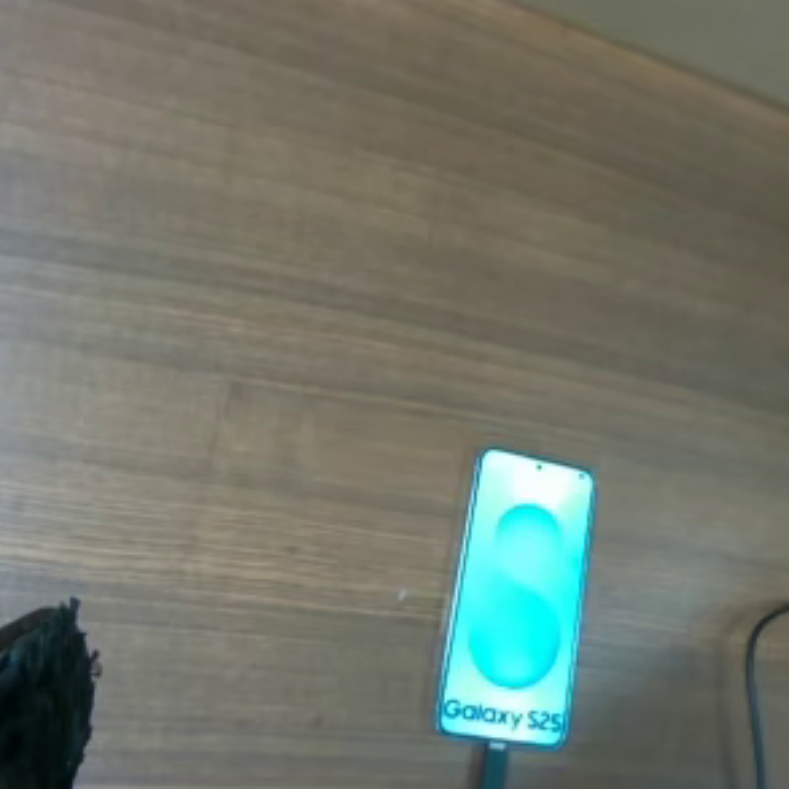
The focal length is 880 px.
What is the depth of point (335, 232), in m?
0.480
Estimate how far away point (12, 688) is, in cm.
8.0
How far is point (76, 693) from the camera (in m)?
0.094
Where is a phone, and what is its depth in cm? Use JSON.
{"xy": [510, 647], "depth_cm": 45.1}
